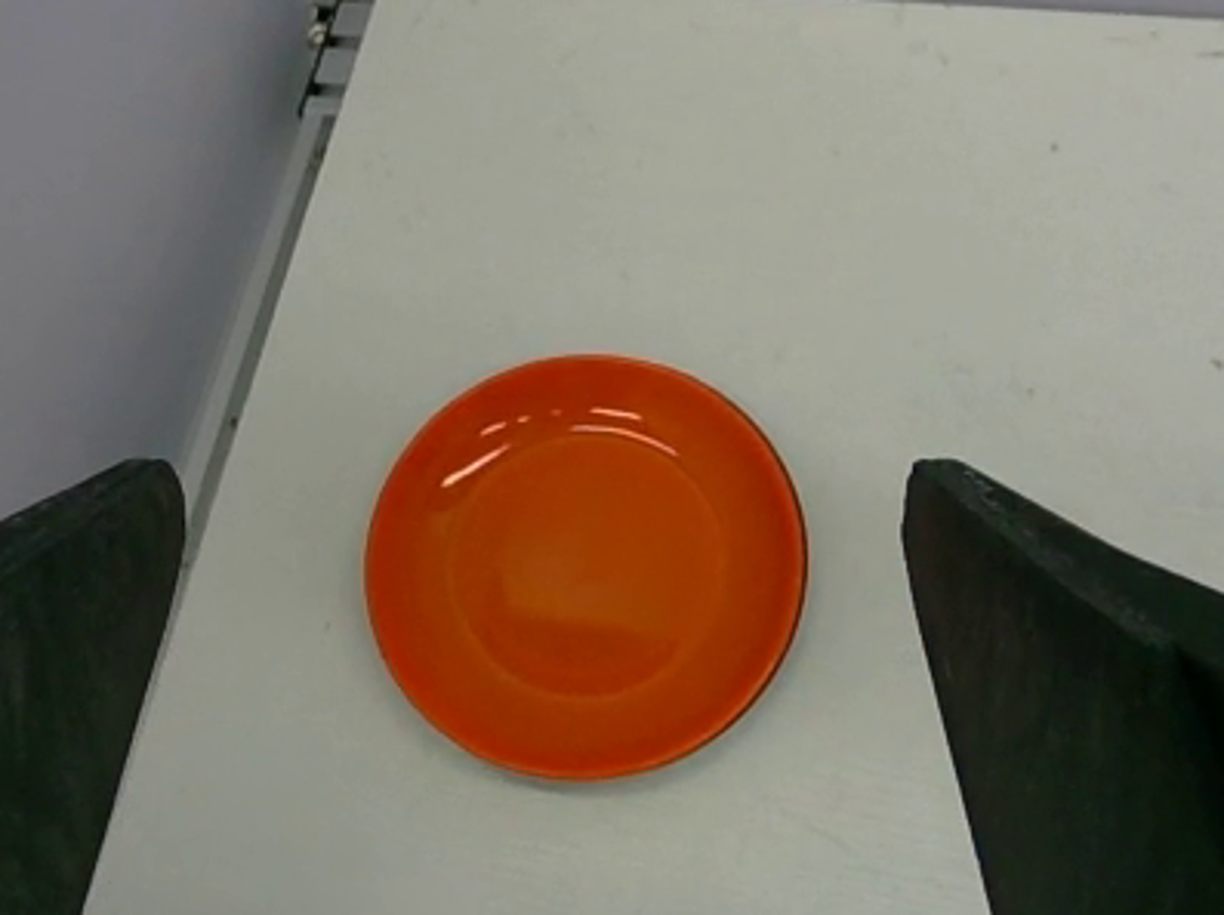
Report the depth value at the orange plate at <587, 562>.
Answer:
The depth is 42.5 centimeters.
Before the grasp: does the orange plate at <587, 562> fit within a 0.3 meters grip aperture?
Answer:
Yes.
